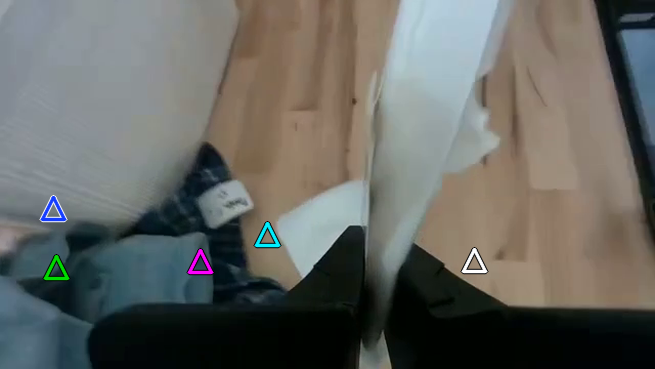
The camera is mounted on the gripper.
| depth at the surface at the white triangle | 0.311 metres. |
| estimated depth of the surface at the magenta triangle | 0.267 metres. |
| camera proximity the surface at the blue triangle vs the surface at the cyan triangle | The surface at the blue triangle. |
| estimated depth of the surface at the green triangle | 0.229 metres. |
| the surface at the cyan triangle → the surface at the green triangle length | 0.172 metres. |
